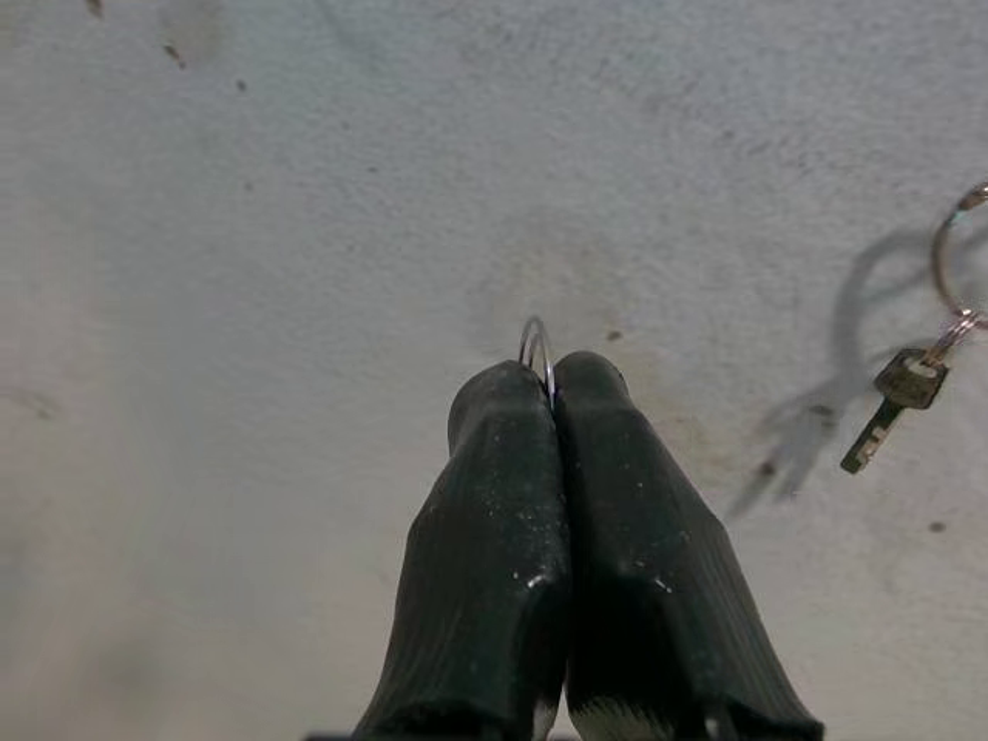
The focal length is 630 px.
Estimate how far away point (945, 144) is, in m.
0.162
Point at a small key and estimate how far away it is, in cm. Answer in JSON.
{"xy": [911, 385], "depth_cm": 17.8}
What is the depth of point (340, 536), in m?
0.282
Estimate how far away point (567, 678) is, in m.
0.067
